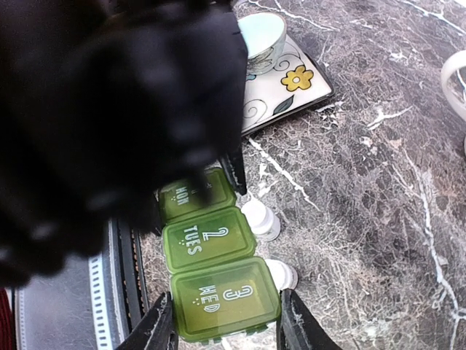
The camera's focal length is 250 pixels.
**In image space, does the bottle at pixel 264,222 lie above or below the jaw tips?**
above

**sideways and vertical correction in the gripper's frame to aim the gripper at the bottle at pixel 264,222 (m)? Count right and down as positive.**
[+0.035, +0.050]

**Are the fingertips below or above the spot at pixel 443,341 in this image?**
above

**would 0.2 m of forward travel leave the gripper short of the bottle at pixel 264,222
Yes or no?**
no

